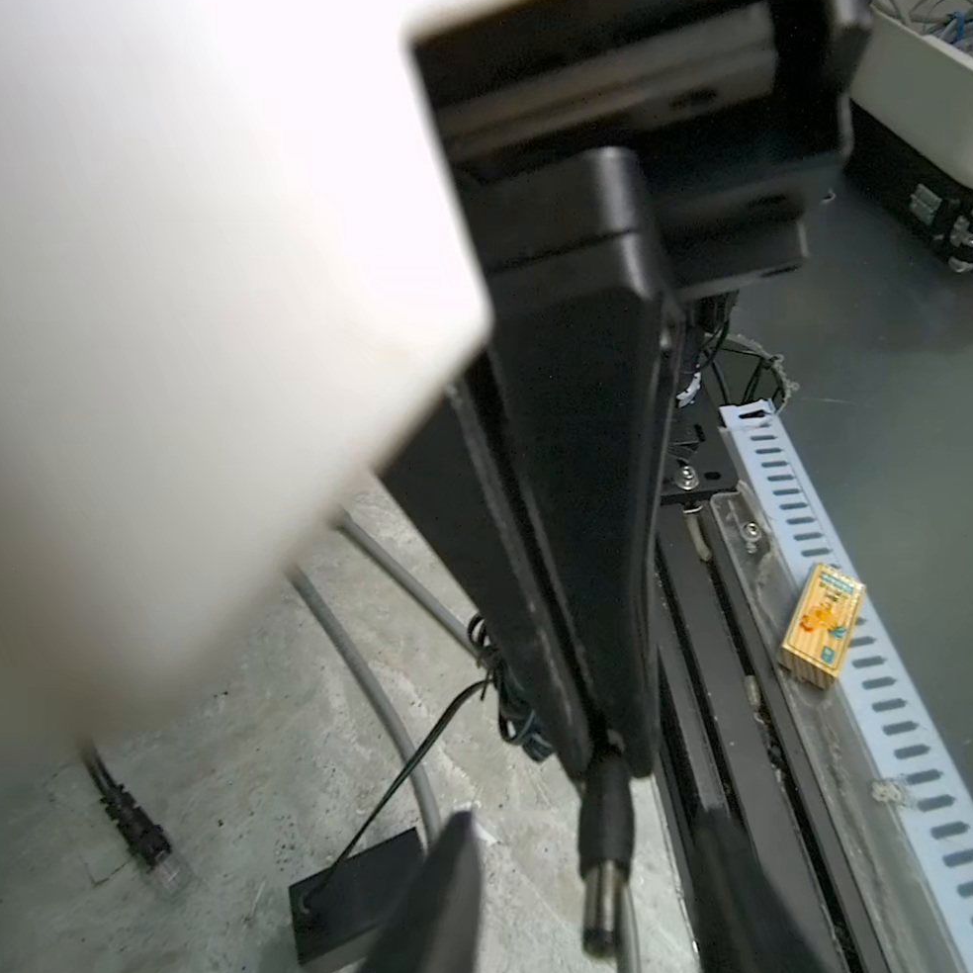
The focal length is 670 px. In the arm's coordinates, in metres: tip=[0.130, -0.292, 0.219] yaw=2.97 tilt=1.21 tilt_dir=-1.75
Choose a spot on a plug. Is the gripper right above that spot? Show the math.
Plug: at (604, 860)
Where the gripper would land: (576, 843)
Error right in the picture ≈ 0.004 m
Error up in the picture ≈ -0.002 m
Picture right, in the arm's axes = (cos(yaw), sin(yaw)) = (cos(2.97), sin(2.97)) = (-0.985, 0.171)
Picture up, in the arm's axes = (-sin(yaw), cos(yaw)) = (-0.171, -0.985)
Move = error right * picture right + error up * picture up = 0.004 * (-0.985, 0.171) + (-0.002) * (-0.171, -0.985) = (-0.004, 0.003) m
Target = tip + move = (0.130, -0.292) + (-0.004, 0.003) = (0.126, -0.289) m
Length of the move = sqrt((-0.004)^2 + 0.003^2) = 0.005 m
Lined up (within 0.02 m)? 0.005 < 0.02, so yes
